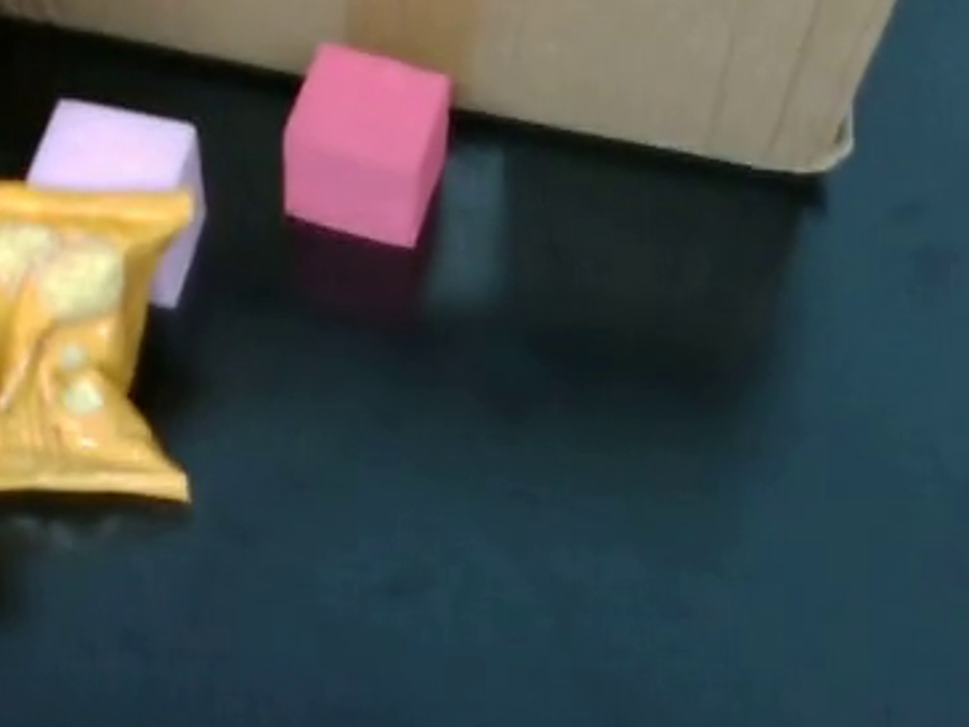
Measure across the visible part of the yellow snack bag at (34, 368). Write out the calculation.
Physical size ≈ 7.2 cm
Edge pixels: (31, 490), (40, 191)
Size in the image = √((40 − 31)² + (490 − 191)²) = 299 px
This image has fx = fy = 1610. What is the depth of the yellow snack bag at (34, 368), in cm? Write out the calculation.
Depth = focal length × physical size / size in the image = 1610 × 7.2 / 299 = 38.8 cm
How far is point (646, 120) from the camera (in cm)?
48.0
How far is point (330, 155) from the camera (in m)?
0.434
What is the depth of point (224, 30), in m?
0.468
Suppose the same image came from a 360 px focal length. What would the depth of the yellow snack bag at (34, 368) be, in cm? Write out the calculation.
Depth = focal length × physical size / size in the image = 360 × 7.2 / 299 = 8.7 cm
